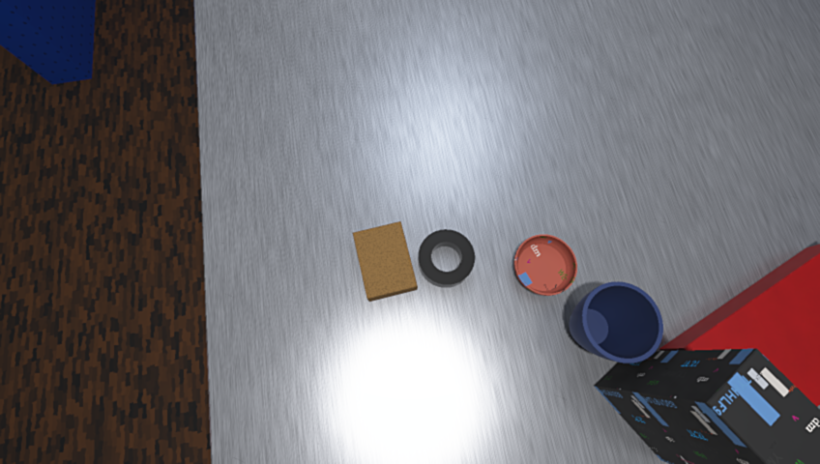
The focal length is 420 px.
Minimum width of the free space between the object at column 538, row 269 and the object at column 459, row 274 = 4.2 cm
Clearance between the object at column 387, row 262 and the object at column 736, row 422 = 20.1 cm
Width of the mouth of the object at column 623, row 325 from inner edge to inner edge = 6.3 cm
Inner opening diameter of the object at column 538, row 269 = 6.2 cm
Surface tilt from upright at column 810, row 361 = 90 deg
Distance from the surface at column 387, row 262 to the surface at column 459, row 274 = 7.6 cm
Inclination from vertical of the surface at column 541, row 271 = 90 deg
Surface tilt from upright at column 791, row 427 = 90 deg
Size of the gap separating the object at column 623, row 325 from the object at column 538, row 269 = 1.8 cm
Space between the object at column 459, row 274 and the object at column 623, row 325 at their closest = 10.5 cm
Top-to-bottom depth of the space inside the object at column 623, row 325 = 6.9 cm
